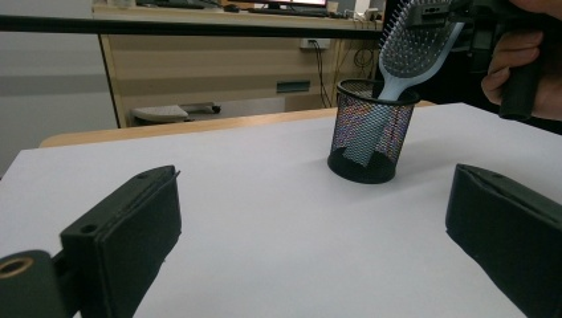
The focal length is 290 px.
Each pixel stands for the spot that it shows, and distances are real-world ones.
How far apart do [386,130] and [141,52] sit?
125.2 cm

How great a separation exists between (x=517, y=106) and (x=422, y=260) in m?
0.169

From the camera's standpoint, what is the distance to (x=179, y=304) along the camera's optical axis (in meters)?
0.185

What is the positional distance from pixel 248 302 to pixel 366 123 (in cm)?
20.2

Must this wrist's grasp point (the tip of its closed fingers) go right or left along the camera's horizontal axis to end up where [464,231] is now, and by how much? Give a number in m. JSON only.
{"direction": "right", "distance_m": 0.043}

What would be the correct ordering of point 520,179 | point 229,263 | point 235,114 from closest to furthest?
point 229,263
point 520,179
point 235,114

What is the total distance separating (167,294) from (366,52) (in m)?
1.765

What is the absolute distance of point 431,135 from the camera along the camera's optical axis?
471 mm

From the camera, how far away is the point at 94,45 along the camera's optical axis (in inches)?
44.54

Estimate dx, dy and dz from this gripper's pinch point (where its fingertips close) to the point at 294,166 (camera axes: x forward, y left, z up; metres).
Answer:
(0.238, -0.007, -0.001)

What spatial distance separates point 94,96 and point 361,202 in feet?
4.251

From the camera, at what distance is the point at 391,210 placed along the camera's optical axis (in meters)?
0.287

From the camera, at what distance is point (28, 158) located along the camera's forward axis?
32.6cm

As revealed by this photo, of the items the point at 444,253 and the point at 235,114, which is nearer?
the point at 444,253

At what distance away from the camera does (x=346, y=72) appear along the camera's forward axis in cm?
169.6

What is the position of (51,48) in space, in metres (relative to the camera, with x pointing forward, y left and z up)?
(1.073, 0.867, 0.416)

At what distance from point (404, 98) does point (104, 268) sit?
0.335 m

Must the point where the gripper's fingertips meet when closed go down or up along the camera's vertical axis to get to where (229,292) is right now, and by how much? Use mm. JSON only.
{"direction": "down", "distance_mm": 83}

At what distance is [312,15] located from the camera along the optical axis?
63.77 inches

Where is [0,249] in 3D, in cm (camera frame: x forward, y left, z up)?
(21.3, 20.9, -6.8)

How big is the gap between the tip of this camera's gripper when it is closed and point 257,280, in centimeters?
12.3

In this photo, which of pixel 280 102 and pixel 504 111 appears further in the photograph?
pixel 280 102

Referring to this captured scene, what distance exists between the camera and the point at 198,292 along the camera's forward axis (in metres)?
0.193

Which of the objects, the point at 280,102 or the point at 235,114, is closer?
the point at 235,114

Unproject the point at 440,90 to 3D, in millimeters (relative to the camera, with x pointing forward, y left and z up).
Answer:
(1193, -664, 285)

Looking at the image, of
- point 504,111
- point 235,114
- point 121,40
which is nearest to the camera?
point 504,111

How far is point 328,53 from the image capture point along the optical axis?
1.597m
